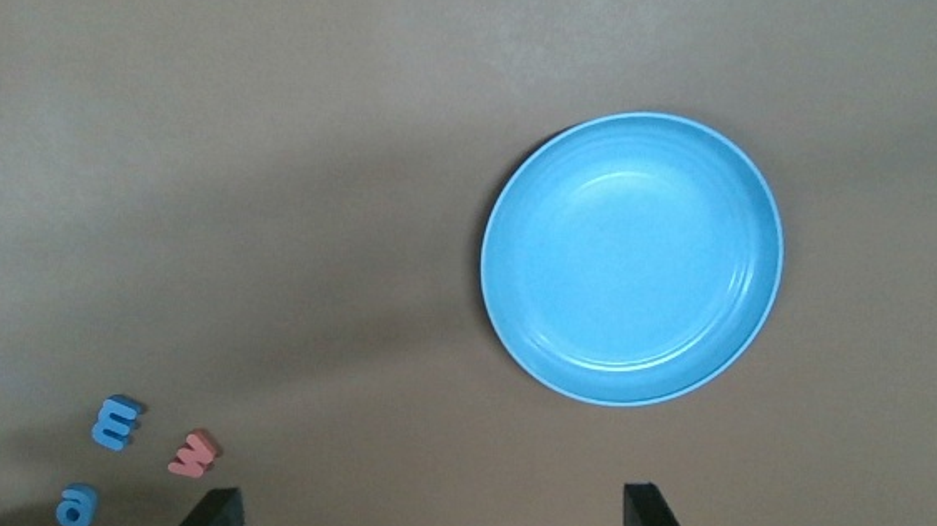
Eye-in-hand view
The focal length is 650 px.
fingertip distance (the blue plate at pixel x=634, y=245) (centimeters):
30.5
